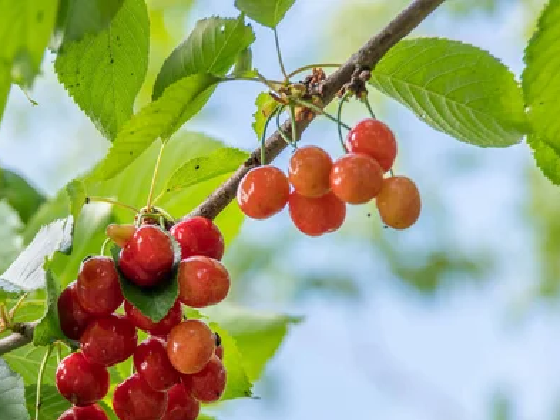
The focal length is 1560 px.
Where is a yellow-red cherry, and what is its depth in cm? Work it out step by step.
Position in the image: (262, 192)
Edge pixels: (244, 212), (281, 171)
Size in pixels = √((281 - 244)² + (212 - 171)²) = 55 px
True size ≈ 1.9 cm
Depth = focal length · true size / size in pixels = 1560 · 1.9 / 55 = 53.9 cm
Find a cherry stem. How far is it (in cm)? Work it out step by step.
Position in the image: (40, 382)
Edge pixels: (34, 419), (47, 346)
Size in pixels = √((47 - 34)² + (419 - 346)²) = 74 px
True size ≈ 2.7 cm
Depth = focal length · true size / size in pixels = 1560 · 2.7 / 74 = 56.9 cm
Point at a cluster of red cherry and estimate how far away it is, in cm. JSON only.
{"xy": [114, 340], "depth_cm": 53.5}
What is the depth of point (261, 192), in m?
0.543
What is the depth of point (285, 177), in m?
0.549
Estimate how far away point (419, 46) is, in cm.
56.4
